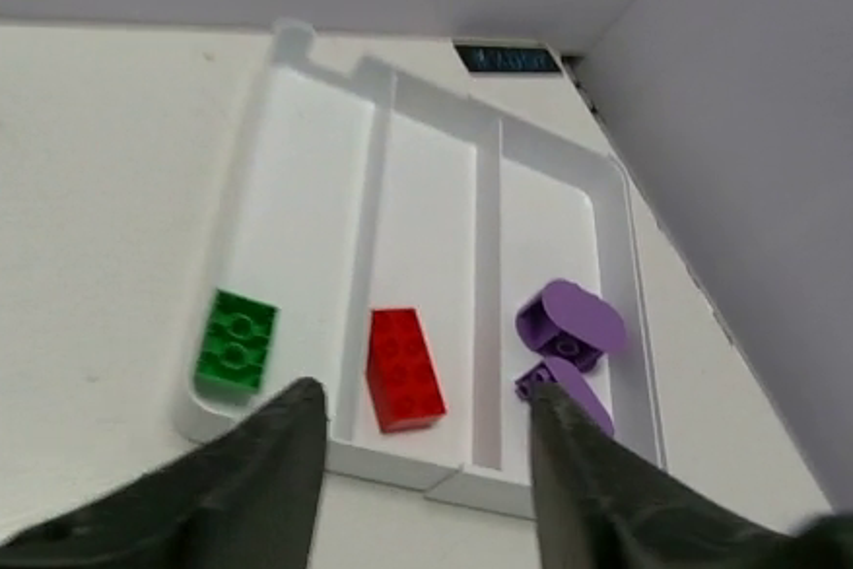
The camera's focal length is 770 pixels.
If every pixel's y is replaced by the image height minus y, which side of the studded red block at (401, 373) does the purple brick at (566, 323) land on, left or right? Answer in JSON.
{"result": "right"}
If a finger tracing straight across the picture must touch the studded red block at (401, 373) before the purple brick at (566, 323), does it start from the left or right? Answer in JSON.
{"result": "left"}
